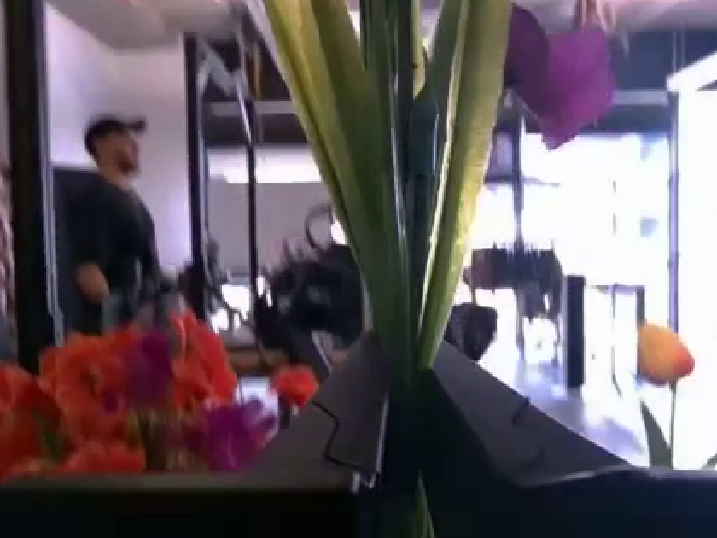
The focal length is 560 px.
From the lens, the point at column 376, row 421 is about 7 cm away.
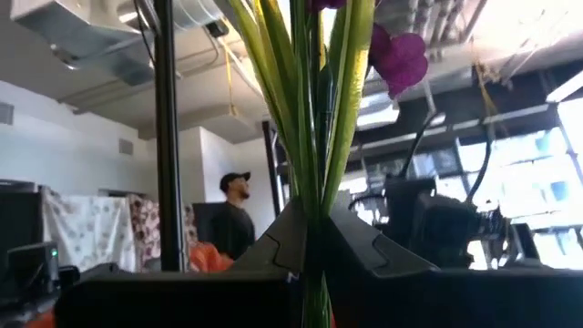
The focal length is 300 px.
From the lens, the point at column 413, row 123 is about 452 cm away.
